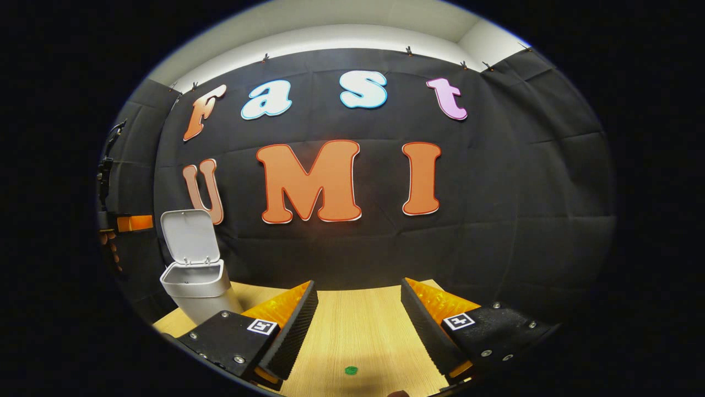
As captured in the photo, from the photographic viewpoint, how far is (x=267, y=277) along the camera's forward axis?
0.612 meters

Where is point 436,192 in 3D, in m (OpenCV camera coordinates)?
(0.324, -0.051, 0.638)

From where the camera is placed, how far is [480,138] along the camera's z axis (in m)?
0.640

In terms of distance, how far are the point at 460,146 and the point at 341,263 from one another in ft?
2.427

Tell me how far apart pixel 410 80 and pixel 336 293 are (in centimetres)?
109.8

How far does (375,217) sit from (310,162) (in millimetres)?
309

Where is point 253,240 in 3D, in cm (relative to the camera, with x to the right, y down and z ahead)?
(-38.0, 15.7, 58.6)

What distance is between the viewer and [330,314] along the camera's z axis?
495mm

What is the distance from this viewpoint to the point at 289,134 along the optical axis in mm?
552

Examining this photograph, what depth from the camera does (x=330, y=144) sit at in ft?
1.855

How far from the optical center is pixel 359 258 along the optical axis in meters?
0.636

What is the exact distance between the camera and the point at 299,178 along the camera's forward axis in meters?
0.568

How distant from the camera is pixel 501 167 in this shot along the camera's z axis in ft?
2.126

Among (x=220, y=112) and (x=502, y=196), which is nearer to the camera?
(x=220, y=112)

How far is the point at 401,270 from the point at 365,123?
0.665 m

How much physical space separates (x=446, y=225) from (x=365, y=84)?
0.745 m

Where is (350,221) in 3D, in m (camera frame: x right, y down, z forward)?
(-0.010, 0.070, 0.611)

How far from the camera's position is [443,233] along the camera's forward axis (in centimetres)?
66.2

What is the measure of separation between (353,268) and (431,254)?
0.331 m
